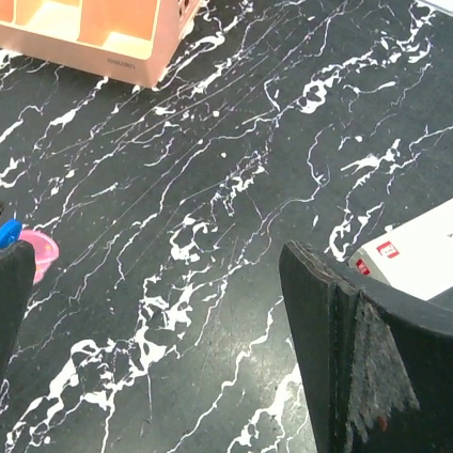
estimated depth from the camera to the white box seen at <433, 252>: 0.300 m
